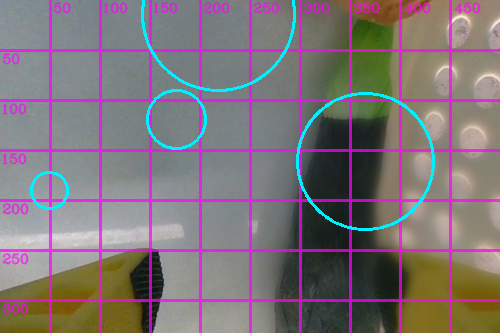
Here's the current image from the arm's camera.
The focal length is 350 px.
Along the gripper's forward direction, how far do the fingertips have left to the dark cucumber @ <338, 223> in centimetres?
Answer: 1.8 cm
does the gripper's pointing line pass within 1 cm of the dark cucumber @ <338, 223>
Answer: No
